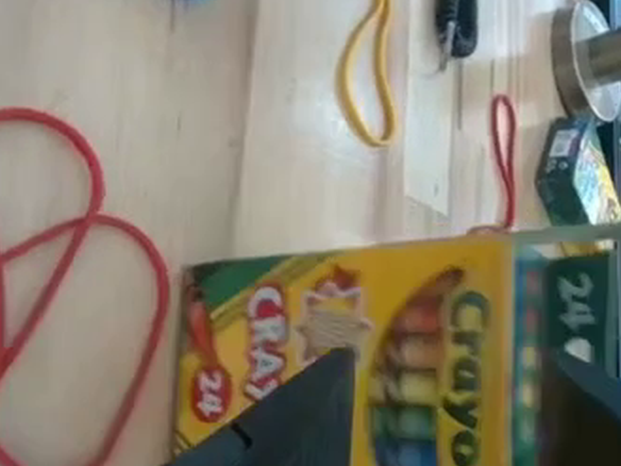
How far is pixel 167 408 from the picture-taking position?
0.172 metres

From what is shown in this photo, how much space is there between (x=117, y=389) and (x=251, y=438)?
10.2 centimetres

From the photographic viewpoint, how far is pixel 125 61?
17.6 centimetres

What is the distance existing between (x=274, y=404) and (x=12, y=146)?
10.3 cm

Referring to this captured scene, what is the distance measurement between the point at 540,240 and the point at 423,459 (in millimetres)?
54

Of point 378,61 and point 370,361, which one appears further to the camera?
point 378,61

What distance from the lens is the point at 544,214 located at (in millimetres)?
404

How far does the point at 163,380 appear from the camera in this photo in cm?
17.2

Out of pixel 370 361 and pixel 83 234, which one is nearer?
pixel 370 361

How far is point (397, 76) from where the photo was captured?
27.9cm

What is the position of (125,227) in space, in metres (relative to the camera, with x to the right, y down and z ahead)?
(-0.048, -0.001, 0.170)

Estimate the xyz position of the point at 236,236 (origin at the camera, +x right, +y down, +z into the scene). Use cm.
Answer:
(-2.2, 0.1, 19.7)

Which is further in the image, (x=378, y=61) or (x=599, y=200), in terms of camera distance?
(x=599, y=200)

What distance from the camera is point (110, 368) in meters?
0.162

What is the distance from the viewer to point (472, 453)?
0.117 metres

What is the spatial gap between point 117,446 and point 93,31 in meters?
0.106

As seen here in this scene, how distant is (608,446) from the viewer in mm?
73

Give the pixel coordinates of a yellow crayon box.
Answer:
(367,402)
